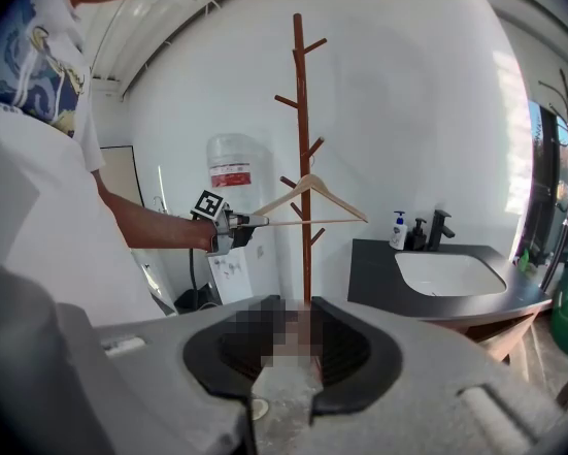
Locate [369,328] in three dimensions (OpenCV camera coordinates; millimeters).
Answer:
(39, 48, 60)

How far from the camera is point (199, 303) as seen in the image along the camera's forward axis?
110.5cm

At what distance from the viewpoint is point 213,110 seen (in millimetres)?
849

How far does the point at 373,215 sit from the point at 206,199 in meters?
0.695

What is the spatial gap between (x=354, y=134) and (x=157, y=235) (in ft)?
2.596

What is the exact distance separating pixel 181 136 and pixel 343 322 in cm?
152.0

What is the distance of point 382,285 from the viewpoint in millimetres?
416

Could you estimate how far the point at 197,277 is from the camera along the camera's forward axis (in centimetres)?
127.6

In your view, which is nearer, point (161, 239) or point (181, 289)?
point (161, 239)

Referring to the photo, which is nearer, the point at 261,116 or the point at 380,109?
the point at 380,109

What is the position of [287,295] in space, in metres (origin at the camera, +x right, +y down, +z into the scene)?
(0.018, 0.499, 1.099)

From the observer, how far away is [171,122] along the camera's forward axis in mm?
1057

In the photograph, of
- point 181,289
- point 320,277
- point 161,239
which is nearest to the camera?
point 161,239

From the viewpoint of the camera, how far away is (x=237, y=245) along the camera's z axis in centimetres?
42.8

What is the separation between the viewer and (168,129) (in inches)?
43.33

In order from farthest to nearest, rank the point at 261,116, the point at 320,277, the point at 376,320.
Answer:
the point at 320,277 → the point at 261,116 → the point at 376,320

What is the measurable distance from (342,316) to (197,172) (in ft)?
4.280

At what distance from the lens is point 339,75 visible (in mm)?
516

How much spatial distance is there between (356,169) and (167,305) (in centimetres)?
176.2

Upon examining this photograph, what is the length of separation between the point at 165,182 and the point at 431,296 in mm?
2002

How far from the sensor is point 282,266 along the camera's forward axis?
1.017 metres

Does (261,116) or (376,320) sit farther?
(261,116)

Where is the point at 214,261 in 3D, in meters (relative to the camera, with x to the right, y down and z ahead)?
(-0.387, 0.192, 0.839)
